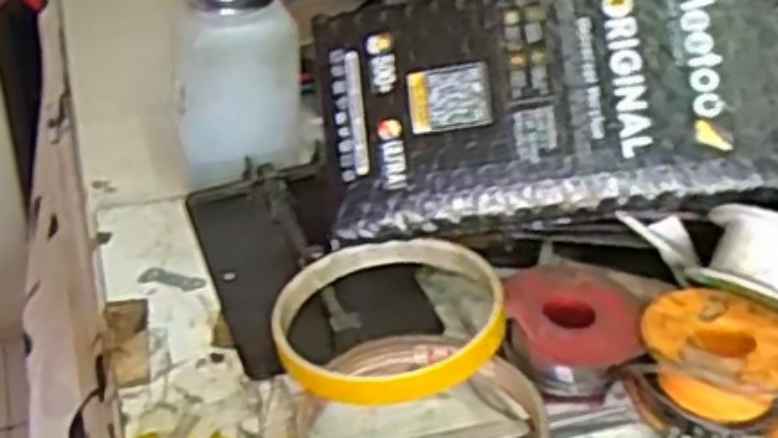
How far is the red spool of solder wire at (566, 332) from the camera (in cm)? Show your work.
Opposite edges: (510, 346), (644, 346)
Real span ~ 4.9 cm
Span in the image = 644 - 510 = 134 px
Focal length ~ 1020 px
Distance = focal length * real span / span in the image = 1020 * 4.9 / 134 = 37.3 cm
